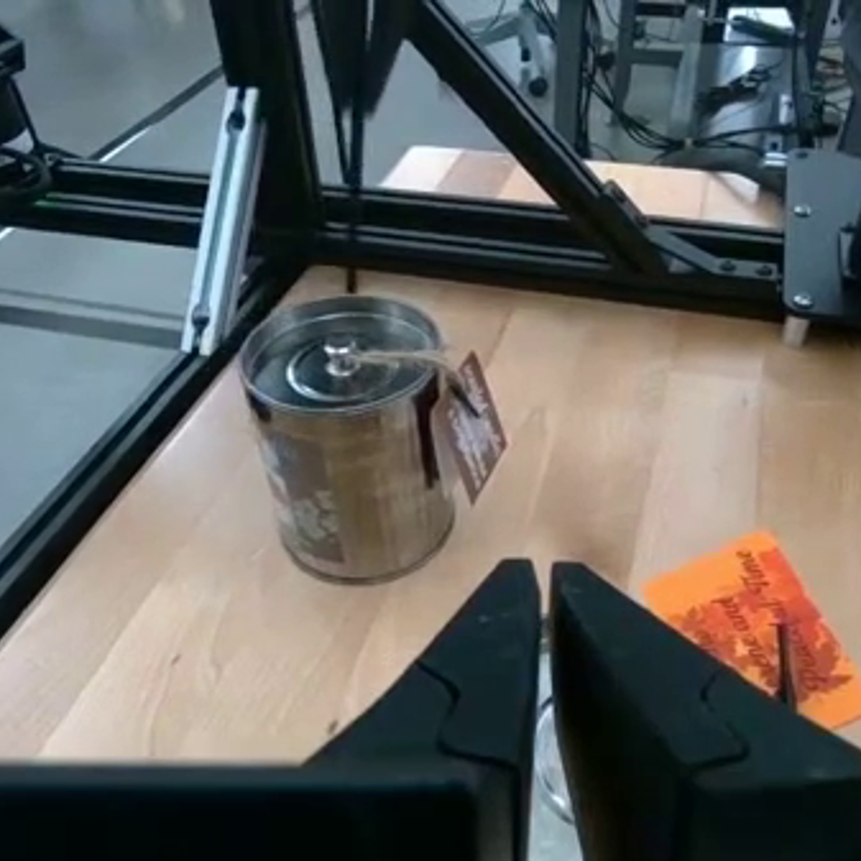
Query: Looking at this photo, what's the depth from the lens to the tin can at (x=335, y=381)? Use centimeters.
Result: 29.5 cm, roughly.
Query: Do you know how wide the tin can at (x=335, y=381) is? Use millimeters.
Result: It measures about 63 mm.
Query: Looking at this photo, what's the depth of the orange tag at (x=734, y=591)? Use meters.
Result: It's about 0.203 m away.
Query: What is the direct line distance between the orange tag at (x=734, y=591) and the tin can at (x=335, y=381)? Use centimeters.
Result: It comes to 15.7 cm.
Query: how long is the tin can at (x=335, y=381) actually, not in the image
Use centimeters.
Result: 11.2 cm or so.
